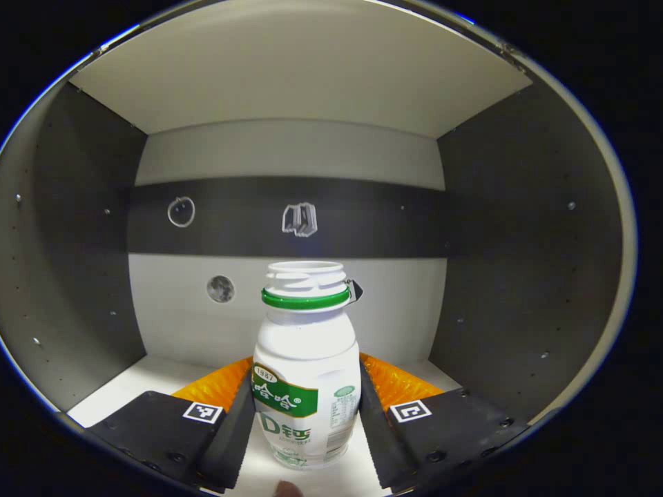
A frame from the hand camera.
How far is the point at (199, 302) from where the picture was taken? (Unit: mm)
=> I'd say 262 mm.
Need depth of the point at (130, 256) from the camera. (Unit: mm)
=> The point at (130, 256) sits about 236 mm away.
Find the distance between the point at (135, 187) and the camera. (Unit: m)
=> Its depth is about 0.234 m.
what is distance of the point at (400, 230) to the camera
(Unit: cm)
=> It's 30.7 cm away.
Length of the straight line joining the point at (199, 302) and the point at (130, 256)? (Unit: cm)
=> Estimated: 14.8 cm.
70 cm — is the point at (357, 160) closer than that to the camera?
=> yes
